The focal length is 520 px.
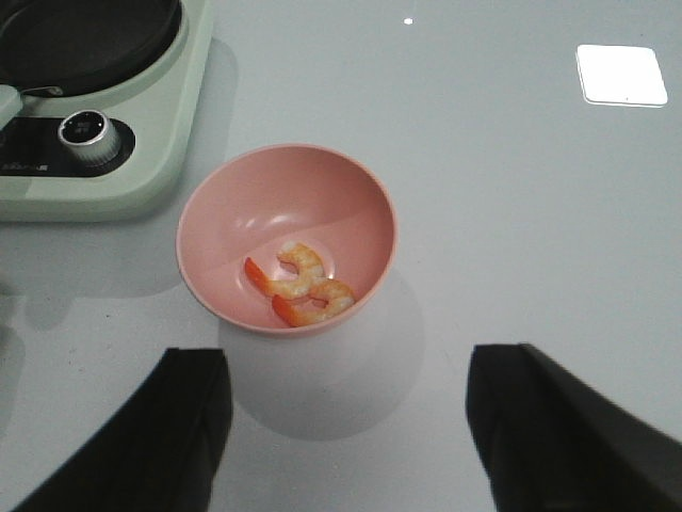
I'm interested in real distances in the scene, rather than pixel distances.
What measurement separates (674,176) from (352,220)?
0.255 meters

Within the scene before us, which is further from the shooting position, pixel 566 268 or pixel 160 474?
pixel 566 268

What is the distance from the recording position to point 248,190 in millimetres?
358

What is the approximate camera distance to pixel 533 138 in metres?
0.428

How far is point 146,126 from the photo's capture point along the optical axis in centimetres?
36.0

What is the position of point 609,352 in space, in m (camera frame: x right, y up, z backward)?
(0.174, -0.070, -0.340)

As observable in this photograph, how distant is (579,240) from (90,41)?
1.315 feet

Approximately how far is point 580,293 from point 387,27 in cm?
30.0

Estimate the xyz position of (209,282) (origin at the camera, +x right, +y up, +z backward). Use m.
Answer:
(-0.080, -0.024, -0.329)

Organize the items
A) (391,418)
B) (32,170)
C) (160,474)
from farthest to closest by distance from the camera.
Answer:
(32,170)
(391,418)
(160,474)

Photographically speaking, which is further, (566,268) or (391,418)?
(566,268)

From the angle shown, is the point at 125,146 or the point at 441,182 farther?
the point at 441,182

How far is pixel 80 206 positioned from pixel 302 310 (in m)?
0.157

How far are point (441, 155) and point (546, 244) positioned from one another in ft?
0.350

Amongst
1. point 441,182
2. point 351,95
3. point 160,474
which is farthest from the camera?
point 351,95

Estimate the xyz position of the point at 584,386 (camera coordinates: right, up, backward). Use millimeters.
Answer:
(42, -25, -91)

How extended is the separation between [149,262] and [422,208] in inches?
8.04

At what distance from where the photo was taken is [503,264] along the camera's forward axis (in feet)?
1.222

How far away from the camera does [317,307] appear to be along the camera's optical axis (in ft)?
1.136

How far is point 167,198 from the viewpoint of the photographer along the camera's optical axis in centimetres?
40.5

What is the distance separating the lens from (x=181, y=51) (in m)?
0.397

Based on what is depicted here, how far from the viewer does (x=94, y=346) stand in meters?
0.348

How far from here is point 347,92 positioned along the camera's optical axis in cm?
45.8
